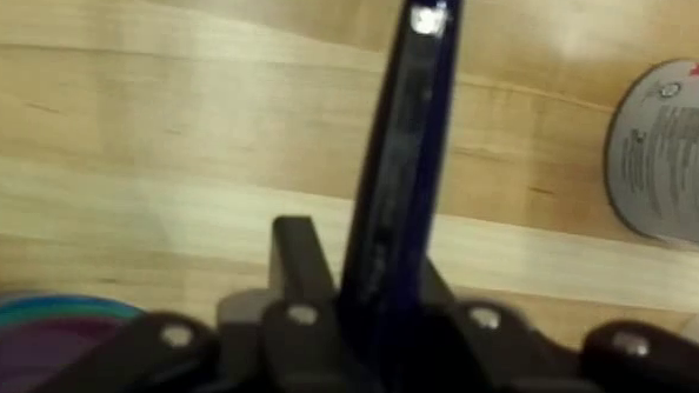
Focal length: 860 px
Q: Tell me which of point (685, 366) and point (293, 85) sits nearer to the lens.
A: Point (685, 366).
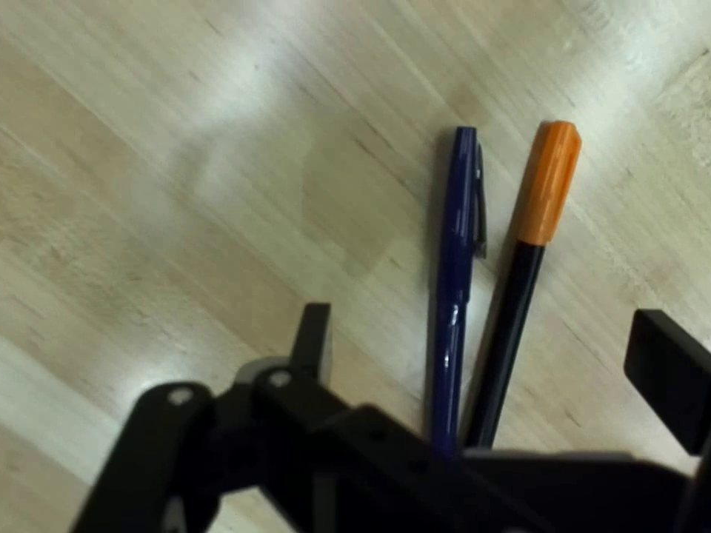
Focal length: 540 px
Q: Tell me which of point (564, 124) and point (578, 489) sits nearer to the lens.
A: Point (578, 489).
